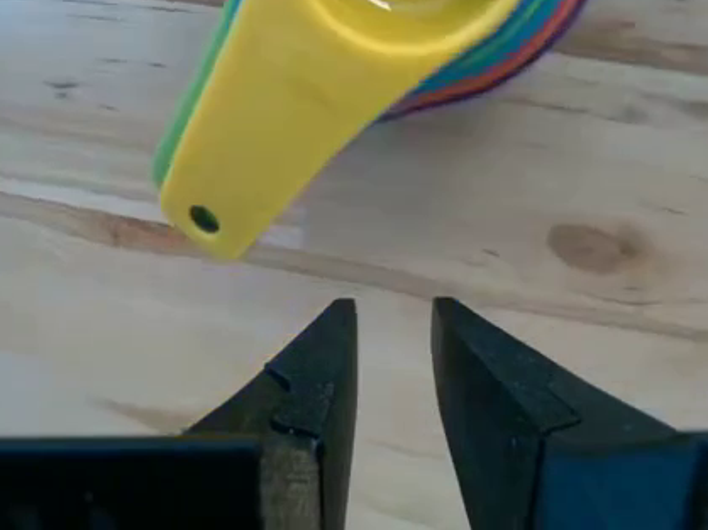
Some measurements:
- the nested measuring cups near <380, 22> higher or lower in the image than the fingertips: higher
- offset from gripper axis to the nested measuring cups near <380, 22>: left 0.3 centimeters / up 5.5 centimeters
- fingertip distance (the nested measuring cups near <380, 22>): 6.5 centimeters
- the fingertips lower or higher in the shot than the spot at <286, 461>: higher
